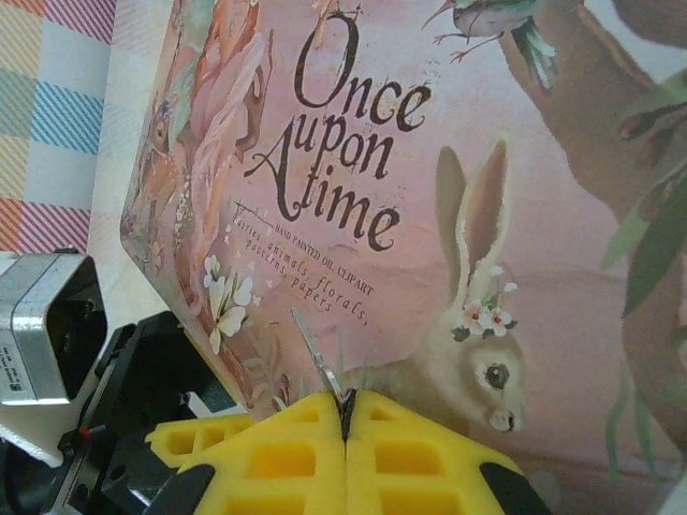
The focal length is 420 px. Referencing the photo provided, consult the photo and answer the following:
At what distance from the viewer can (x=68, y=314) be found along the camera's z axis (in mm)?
149

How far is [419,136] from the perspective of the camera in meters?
0.094

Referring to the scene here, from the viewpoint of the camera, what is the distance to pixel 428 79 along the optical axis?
0.306 ft

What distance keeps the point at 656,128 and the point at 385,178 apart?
53mm

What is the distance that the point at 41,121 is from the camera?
605mm

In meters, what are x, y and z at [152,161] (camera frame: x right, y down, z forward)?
(-0.092, -0.049, 0.209)

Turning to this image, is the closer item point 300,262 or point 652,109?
point 652,109

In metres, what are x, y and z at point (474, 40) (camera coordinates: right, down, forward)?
(0.028, -0.045, 0.086)

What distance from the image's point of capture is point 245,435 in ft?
0.241

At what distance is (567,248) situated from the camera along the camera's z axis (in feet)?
0.232

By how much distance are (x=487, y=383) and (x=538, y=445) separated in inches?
0.51

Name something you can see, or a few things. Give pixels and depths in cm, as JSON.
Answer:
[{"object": "key", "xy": [317, 359], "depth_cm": 10.5}]

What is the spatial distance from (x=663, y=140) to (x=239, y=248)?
4.64 inches

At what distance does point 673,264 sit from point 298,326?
86mm

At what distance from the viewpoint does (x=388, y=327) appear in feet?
0.313

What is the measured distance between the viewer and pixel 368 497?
0.184 ft

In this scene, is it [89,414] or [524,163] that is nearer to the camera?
[524,163]

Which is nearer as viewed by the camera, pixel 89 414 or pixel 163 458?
pixel 163 458
